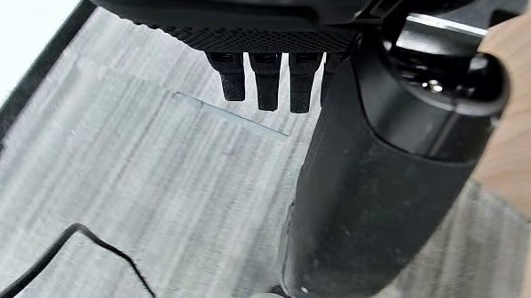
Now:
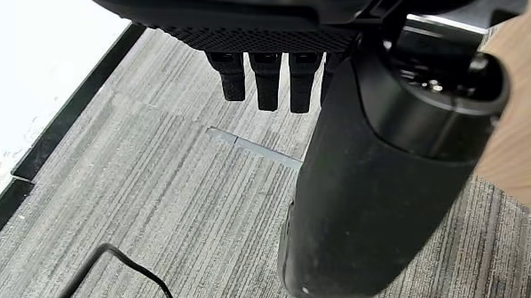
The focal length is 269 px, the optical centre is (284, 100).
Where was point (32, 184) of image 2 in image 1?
[1, 146]
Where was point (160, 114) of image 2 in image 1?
[126, 79]
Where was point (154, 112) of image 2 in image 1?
[121, 76]
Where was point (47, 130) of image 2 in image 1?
[14, 93]
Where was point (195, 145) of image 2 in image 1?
[162, 109]
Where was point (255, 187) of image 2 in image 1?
[218, 148]
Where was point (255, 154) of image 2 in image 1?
[219, 118]
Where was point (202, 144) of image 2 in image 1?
[169, 108]
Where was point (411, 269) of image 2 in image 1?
hidden
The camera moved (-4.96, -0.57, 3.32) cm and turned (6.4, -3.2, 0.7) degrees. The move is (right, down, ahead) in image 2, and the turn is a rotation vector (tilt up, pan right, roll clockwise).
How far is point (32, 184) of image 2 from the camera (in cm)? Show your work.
In image 1: (1, 146)
Lens distortion: small
With the camera's turn undone = (1, 146) rotated by (-6.4, 3.2, -0.7) degrees = (25, 178)
Shift in x = 25 - 32 = -7 px, too small to triangulate
Depth by eye: about 61.2 cm
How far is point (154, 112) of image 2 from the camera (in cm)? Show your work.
In image 1: (121, 76)
Lens distortion: small
With the camera's turn undone = (121, 76) rotated by (-6.4, 3.2, -0.7) degrees = (141, 108)
Shift in x = 141 - 154 = -13 px
Pixels from centre = 141 - 284 = -143 px
Depth = (focal length * move right - pixels from centre * move ahead) / shift = (269 * (-4.96) - (-143) * 3.32) / (-13) = (-1334.24 - (-474.76)) / (-13) = -859.48 / (-13) = 66.1 cm
